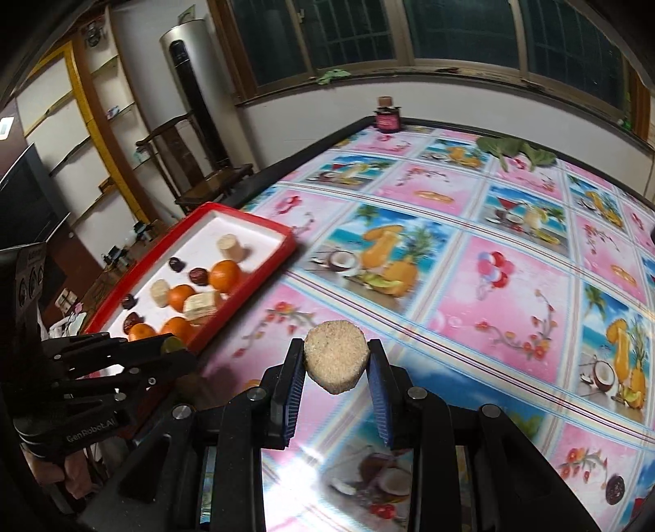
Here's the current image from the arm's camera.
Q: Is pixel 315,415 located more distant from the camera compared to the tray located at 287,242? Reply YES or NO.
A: NO.
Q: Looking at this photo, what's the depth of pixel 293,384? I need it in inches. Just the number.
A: 3.4
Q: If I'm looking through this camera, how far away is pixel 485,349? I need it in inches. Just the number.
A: 6.5
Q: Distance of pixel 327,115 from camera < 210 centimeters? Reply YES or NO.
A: YES.
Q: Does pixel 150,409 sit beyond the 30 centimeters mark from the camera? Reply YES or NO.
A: NO.
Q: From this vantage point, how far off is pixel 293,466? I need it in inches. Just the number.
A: 5.5
